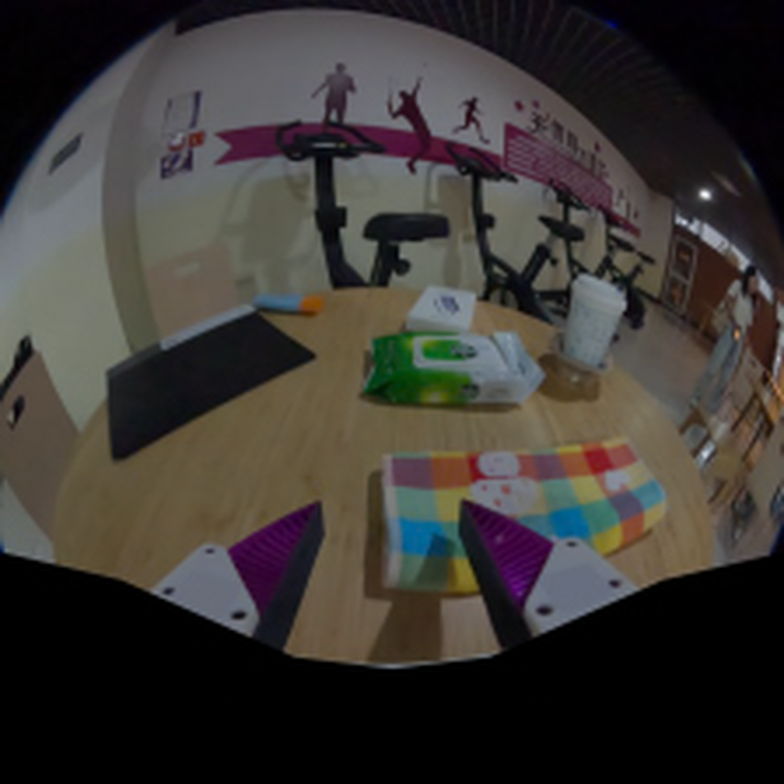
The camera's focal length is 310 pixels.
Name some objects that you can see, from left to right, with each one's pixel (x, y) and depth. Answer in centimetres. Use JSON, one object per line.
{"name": "black mat", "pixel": [159, 390], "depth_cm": 33.1}
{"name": "blue and orange object", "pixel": [271, 302], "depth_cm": 55.0}
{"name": "black exercise bike", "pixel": [334, 141], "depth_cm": 109.2}
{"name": "green wet wipes pack", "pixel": [407, 365], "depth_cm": 35.7}
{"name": "white box", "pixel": [449, 309], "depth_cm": 52.4}
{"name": "black exercise bike", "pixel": [502, 281], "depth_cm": 179.7}
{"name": "black exercise bike", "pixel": [558, 232], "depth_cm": 137.8}
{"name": "white plastic cup", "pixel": [596, 306], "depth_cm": 33.1}
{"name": "colorful checkered cloth", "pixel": [600, 495], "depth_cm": 22.8}
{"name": "black exercise bike", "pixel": [635, 309], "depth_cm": 308.7}

